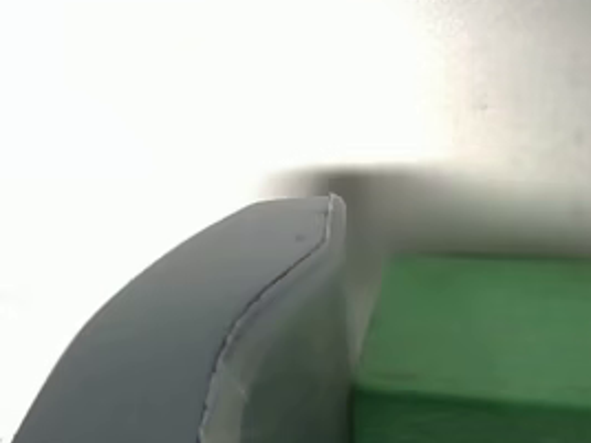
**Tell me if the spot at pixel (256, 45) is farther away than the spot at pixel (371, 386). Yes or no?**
yes

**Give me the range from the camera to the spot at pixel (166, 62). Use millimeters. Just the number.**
150

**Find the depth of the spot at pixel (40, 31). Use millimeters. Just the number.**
153

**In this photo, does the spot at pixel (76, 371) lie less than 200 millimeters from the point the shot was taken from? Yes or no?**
yes

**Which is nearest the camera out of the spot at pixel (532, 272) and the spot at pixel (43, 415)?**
spot at pixel (43, 415)

